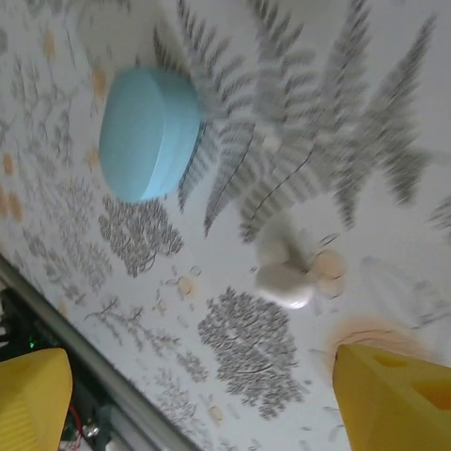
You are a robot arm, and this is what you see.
> Suppose the gripper extends 2.1cm forward. Do the fingertips end up beyond the point level with the tiny white plastic earbud @ (285, 276)? Return a boolean.
False
> The tiny white plastic earbud @ (285, 276) is fixed in place; which horizontal direction should the pale blue oval case @ (149, 132) be shifted to reach it?
Right.
> Would the fingertips move past the pale blue oval case @ (149, 132) with the gripper advancing 5cm? Return a boolean.
False
